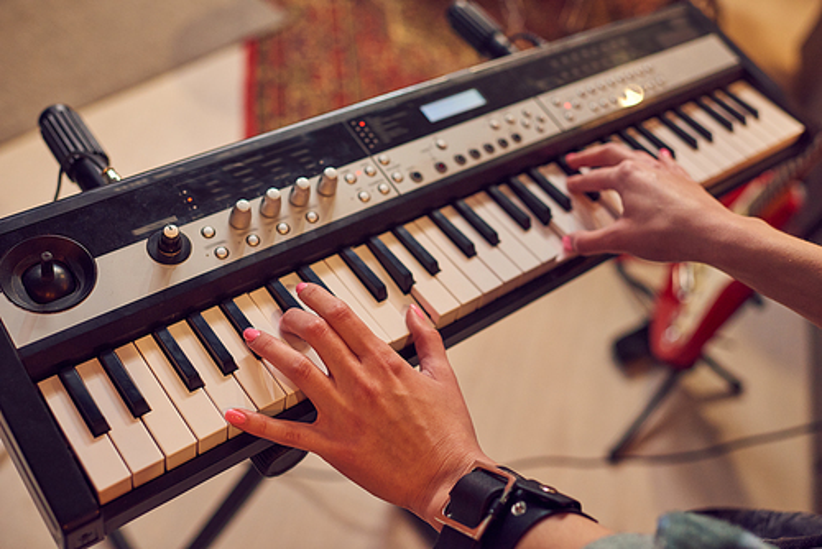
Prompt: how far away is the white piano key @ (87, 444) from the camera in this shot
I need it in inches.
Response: 29.8

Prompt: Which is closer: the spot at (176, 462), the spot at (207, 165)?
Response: spot at (176, 462)

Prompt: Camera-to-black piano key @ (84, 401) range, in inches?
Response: 30.5

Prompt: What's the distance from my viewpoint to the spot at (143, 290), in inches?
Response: 32.9

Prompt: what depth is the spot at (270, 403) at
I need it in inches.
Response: 32.4

